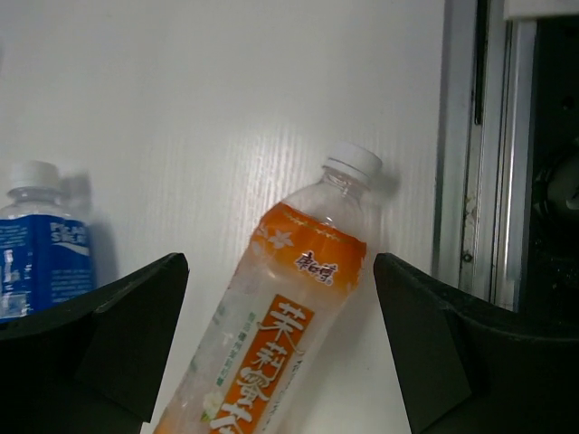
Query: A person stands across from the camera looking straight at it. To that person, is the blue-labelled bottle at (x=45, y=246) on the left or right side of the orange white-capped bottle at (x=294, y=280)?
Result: right
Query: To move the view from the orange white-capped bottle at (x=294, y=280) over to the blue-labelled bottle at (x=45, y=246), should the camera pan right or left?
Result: left
